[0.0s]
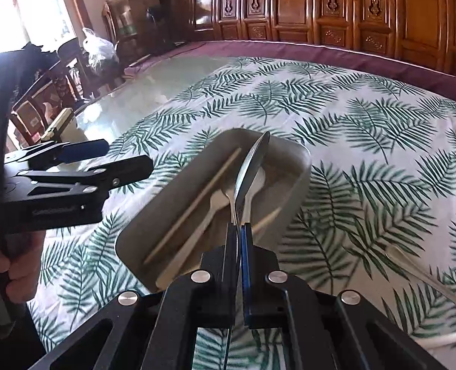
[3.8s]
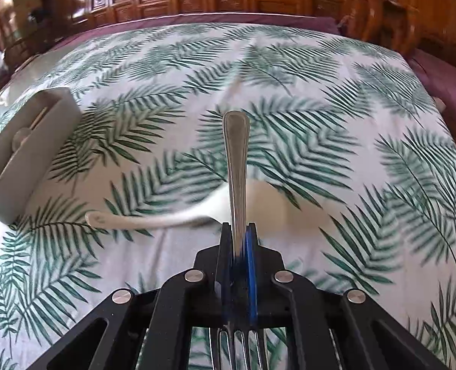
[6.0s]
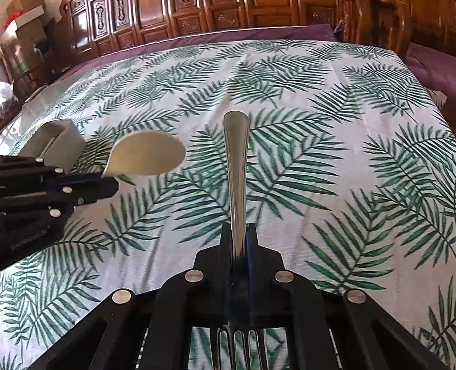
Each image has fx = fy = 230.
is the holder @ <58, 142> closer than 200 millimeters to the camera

no

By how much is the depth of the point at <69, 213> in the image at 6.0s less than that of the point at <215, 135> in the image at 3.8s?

121 millimeters

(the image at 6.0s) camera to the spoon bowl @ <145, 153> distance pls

165 millimeters

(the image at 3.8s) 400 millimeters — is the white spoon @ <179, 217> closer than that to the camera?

yes

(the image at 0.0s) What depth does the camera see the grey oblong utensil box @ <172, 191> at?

253 millimeters

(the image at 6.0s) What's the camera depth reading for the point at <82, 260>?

200 millimeters

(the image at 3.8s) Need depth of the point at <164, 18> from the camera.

943 millimeters

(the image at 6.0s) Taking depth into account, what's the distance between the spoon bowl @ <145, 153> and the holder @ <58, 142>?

215 millimeters

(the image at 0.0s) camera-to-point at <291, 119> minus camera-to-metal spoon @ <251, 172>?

223 millimeters

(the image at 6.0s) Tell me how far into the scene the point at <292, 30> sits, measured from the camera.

837 millimeters

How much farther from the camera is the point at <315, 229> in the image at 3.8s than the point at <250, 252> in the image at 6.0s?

80 millimeters

